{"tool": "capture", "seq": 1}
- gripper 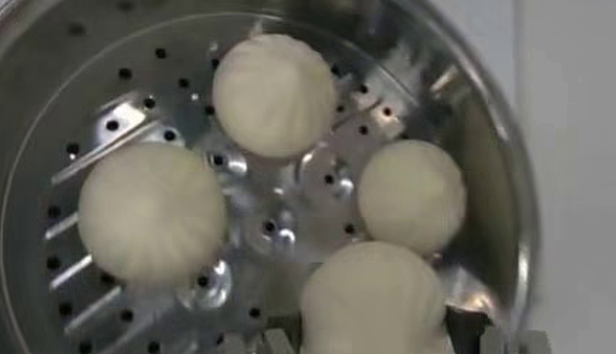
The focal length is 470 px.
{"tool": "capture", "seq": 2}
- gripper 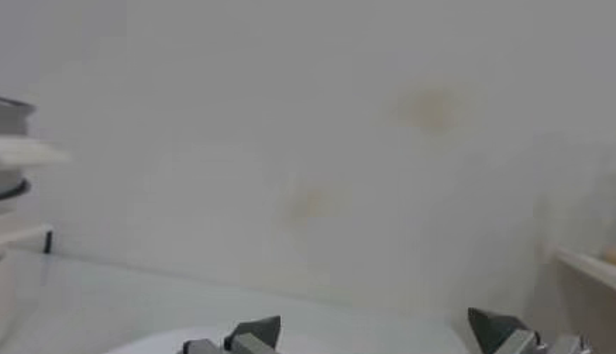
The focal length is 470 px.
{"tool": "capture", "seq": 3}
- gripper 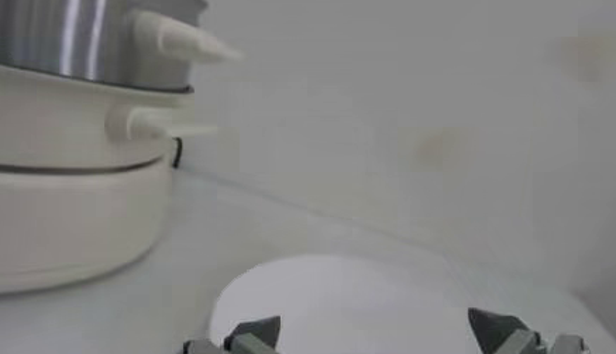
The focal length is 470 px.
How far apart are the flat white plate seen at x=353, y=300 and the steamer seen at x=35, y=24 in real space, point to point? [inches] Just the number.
12.2
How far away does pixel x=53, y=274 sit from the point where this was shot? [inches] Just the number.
13.0
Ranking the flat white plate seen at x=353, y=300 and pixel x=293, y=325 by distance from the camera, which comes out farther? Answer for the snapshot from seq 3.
flat white plate seen at x=353, y=300
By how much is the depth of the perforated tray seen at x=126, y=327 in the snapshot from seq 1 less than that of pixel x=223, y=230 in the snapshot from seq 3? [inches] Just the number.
10.9
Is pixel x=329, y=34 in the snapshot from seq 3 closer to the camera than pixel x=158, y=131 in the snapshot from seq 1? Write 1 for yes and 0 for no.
0
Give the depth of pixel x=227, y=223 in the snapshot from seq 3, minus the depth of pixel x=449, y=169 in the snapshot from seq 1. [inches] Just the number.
10.5
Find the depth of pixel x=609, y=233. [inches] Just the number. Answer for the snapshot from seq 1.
16.3
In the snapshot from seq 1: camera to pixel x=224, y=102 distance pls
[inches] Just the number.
11.0
